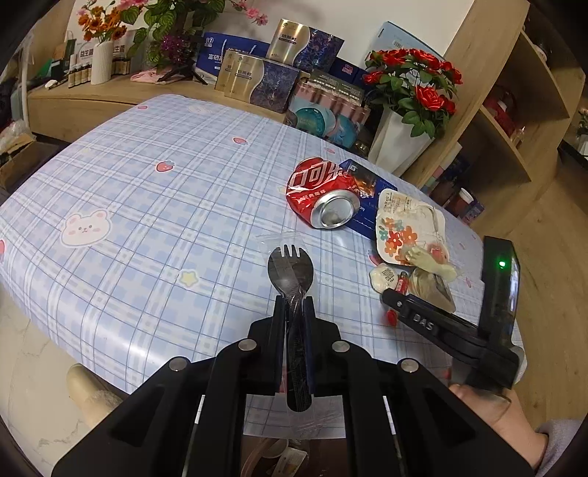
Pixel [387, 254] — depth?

Approximately 283 millimeters.

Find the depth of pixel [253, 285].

Close to 206 millimeters.

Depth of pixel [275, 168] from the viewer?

Roughly 352 millimeters from the viewpoint.

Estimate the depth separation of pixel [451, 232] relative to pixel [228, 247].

Pixel [451, 232] sits 292 millimeters further back.

